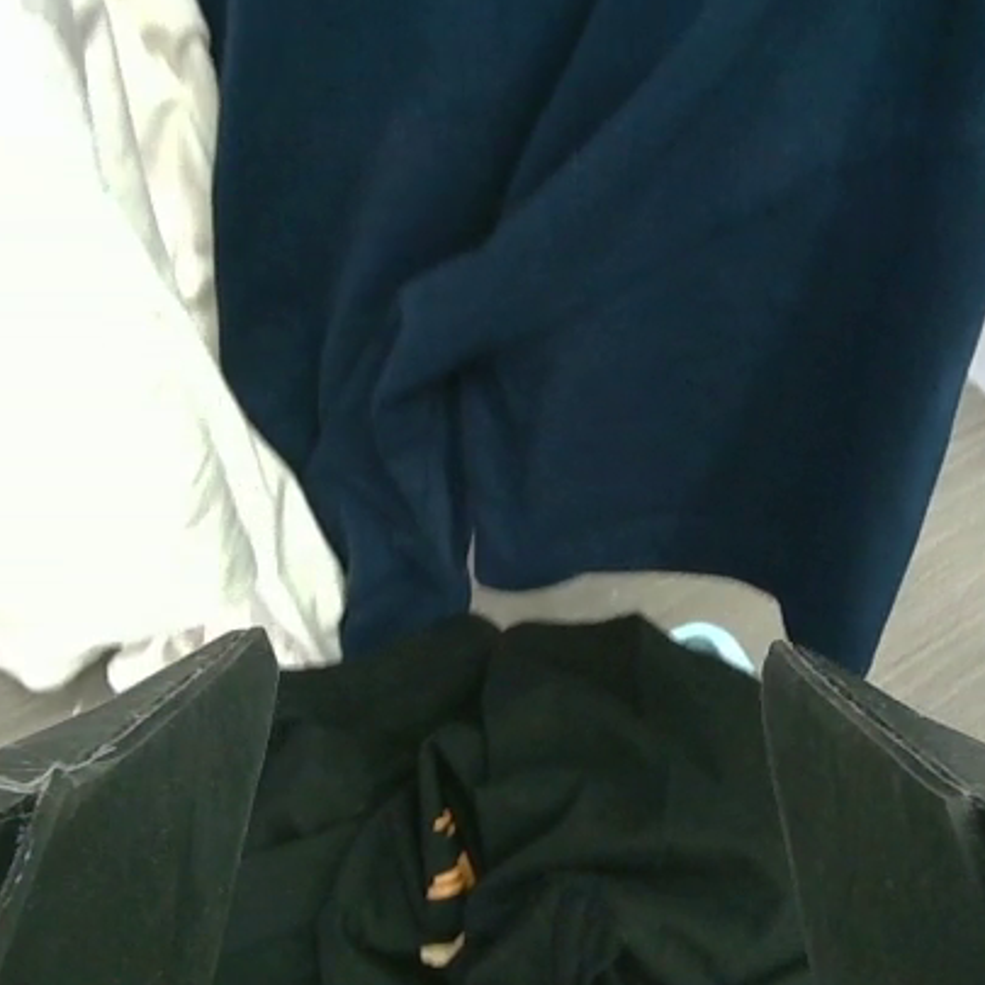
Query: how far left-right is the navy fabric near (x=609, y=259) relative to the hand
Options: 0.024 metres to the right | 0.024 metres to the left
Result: 0.024 metres to the right
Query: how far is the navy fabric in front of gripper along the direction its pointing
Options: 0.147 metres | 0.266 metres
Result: 0.147 metres
